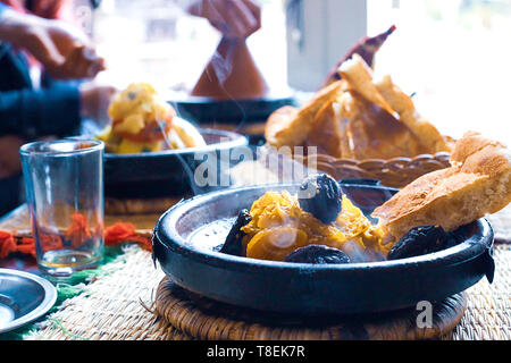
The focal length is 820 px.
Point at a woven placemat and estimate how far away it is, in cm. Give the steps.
Location: (295, 327)
Edge pixels: (157, 313), (454, 324)
Size in the image = √((454 − 157)² + (324 − 313)²) = 297 px
Real size ≈ 21.5 cm
Distance = focal length × real size / size in the image = 820 × 21.5 / 297 = 59.4 cm
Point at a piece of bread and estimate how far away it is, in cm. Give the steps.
Location: (378, 132)
Edge pixels: (349, 114), (415, 155)
Size in the image = √((415 − 349)² + (155 − 114)²) = 78 px
Real size ≈ 8.7 cm
Distance = focal length × real size / size in the image = 820 × 8.7 / 78 = 91.5 cm
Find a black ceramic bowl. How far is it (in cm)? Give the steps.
Location: (303, 276)
Edge pixels: (153, 248), (491, 279)
Size in the image = √((491 − 153)² + (279 − 248)²) = 339 px
Real size ≈ 23.6 cm
Distance = focal length × real size / size in the image = 820 × 23.6 / 339 = 57.1 cm
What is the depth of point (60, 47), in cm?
103.5
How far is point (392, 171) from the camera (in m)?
0.84
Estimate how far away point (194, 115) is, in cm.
111.5
